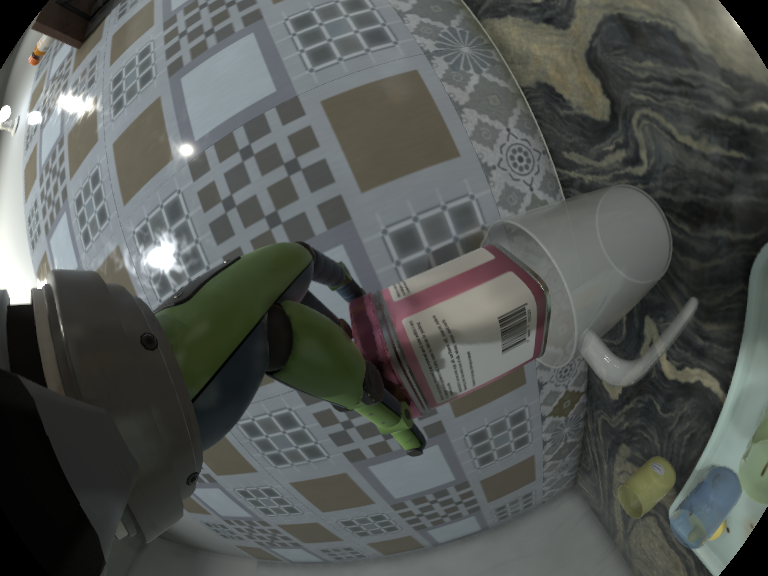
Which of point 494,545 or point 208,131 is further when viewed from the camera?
point 494,545

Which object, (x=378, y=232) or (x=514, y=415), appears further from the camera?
(x=514, y=415)

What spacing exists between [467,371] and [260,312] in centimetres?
12.5

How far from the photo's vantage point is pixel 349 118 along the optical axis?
0.228 m

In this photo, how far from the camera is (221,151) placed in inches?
8.85

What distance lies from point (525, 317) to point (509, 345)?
21 mm

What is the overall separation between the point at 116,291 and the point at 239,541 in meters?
0.876

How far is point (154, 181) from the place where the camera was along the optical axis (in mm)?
223

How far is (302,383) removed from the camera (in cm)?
8.4

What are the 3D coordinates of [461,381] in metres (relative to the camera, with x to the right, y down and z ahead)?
(0.048, 0.058, 0.155)

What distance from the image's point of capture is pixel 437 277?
0.173 metres

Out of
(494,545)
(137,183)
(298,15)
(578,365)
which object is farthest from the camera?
(494,545)

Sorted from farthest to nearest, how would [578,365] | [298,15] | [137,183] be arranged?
[578,365] → [137,183] → [298,15]

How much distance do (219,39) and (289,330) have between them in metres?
0.387

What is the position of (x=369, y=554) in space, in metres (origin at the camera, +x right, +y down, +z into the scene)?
(-0.037, 0.677, 0.433)

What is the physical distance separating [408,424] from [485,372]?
59 millimetres

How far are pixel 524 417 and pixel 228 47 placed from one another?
649mm

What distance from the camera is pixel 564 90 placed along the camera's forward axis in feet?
0.544

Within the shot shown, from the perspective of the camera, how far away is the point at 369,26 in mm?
198

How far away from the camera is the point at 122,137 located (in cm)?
19.8

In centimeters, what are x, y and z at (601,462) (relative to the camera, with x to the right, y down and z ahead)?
(40.3, 32.4, 29.8)

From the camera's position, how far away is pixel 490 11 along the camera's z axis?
0.551 feet

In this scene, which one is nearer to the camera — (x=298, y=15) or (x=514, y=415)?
(x=298, y=15)
